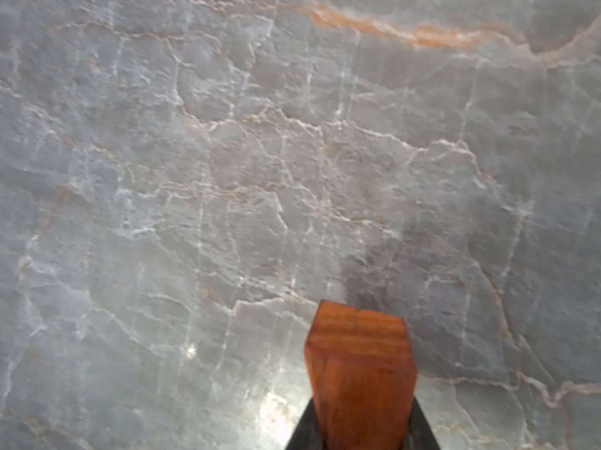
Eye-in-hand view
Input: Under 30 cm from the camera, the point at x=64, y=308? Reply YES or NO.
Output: YES.
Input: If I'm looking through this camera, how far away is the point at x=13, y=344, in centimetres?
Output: About 15.7 cm.
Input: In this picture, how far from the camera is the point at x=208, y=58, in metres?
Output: 0.123 m or so.
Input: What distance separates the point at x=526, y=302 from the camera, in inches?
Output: Around 3.7 in.
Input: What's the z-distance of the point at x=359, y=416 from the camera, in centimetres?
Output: 7.4 cm from the camera.
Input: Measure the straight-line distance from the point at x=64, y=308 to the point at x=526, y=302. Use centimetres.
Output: Straight line: 16.6 cm.
